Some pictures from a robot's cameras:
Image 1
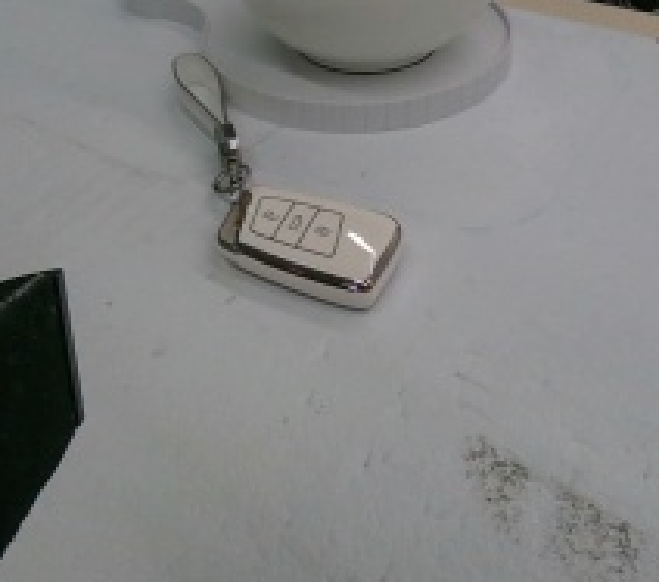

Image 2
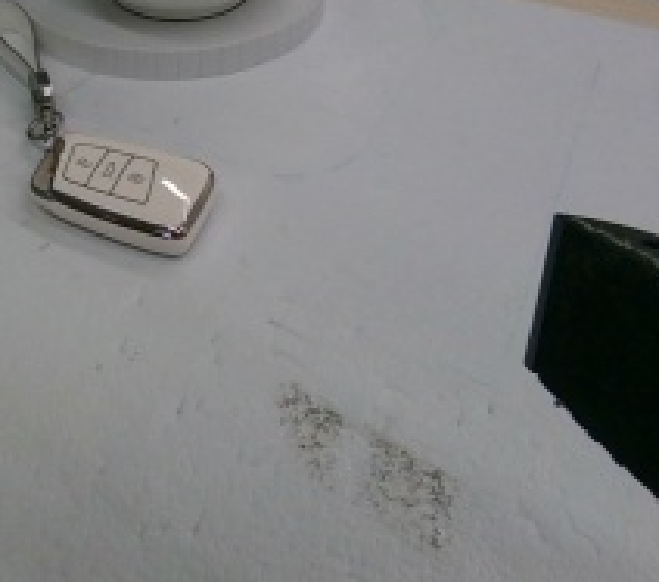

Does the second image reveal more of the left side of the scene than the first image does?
No
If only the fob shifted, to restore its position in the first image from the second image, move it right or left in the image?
Right
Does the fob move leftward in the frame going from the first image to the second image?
Yes
